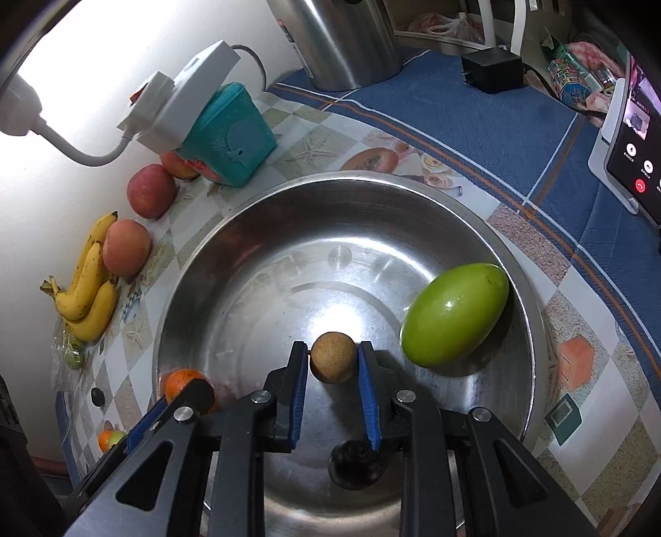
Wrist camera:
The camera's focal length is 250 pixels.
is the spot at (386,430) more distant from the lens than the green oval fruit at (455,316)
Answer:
nope
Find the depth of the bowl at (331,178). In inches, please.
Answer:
about 5.3 inches
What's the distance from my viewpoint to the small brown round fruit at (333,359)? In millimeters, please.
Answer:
about 109 millimeters
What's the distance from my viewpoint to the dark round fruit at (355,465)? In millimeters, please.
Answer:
about 94 millimeters
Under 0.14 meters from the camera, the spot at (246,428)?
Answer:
yep
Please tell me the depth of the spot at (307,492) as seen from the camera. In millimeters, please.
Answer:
about 111 millimeters
